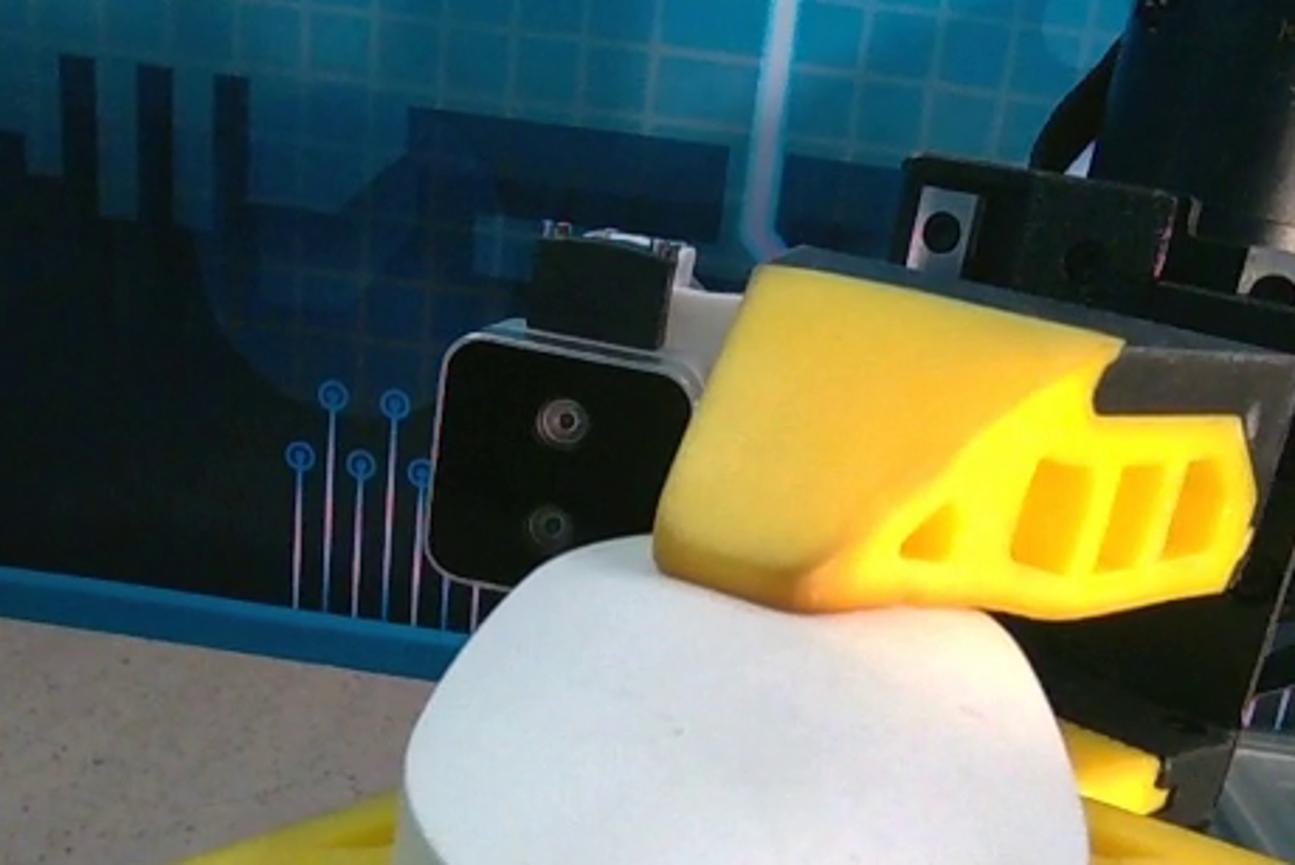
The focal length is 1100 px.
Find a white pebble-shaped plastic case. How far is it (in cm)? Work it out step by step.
Location: (741, 863)
Endpoints: (401, 828), (1082, 828)
Size in the image = 1082 - 401 = 681 px
Actual size ≈ 3.7 cm
Depth = focal length * actual size / size in the image = 1100 * 3.7 / 681 = 6.0 cm
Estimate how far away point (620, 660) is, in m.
0.071
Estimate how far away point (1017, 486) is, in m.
0.086
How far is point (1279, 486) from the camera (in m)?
0.128
